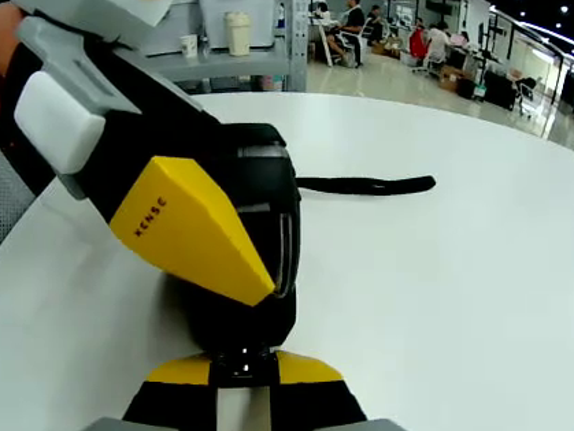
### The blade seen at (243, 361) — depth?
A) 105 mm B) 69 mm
A) 105 mm

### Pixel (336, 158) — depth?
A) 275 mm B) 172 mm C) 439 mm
A) 275 mm

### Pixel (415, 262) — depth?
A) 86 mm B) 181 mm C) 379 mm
B) 181 mm

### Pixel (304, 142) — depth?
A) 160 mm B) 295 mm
B) 295 mm

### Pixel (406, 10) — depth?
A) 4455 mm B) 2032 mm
A) 4455 mm

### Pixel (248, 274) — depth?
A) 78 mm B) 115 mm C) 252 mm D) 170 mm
A) 78 mm

